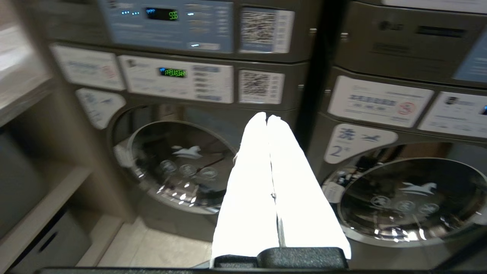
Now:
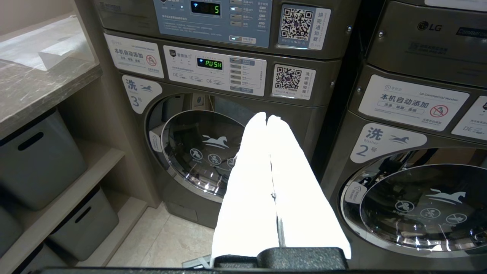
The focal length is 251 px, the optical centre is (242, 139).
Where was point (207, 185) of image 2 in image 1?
[183, 196]
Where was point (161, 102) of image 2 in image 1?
[127, 114]
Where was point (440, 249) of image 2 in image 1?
[415, 238]
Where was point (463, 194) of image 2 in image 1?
[434, 185]
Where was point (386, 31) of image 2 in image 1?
[350, 31]
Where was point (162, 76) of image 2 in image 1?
[122, 88]
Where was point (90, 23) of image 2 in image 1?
[33, 34]
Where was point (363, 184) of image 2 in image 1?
[340, 183]
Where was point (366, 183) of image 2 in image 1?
[343, 182]
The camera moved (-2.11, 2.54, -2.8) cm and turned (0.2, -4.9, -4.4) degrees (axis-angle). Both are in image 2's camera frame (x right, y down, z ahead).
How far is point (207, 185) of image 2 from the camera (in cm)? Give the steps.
In image 1: (183, 196)
Lens distortion: small
Without the rotation = (183, 196) rotated by (-0.2, 4.9, 4.4) degrees = (201, 192)
Parallax in y = 192 − 185 = 7 px, too small to triangulate
Estimated depth ≈ 103.6 cm
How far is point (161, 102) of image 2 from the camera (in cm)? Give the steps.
In image 1: (127, 114)
Lens distortion: small
Without the rotation = (127, 114) rotated by (-0.2, 4.9, 4.4) degrees = (154, 108)
Parallax in x = 154 − 161 = -7 px, too small to triangulate
Estimated depth ≈ 80.3 cm
